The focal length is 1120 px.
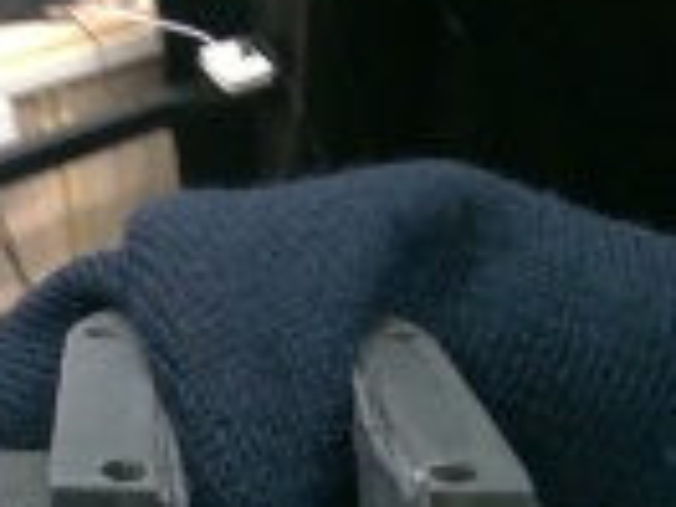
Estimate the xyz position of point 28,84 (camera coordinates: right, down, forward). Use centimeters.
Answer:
(-45.9, -25.1, 161.1)

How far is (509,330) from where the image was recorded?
0.113 m

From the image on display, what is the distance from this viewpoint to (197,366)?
90 millimetres

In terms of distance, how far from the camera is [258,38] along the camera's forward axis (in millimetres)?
1549

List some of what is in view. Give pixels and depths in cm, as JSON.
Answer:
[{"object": "knit", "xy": [473, 335], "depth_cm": 11.3}]

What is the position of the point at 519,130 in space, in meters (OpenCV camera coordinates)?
(0.242, -0.168, 1.637)

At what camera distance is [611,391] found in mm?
112

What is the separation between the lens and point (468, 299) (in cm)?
11.4

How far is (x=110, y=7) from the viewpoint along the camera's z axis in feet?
5.916

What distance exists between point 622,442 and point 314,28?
1469 mm

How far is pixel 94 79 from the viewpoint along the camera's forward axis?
169.3 centimetres

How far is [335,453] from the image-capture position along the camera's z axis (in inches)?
3.49
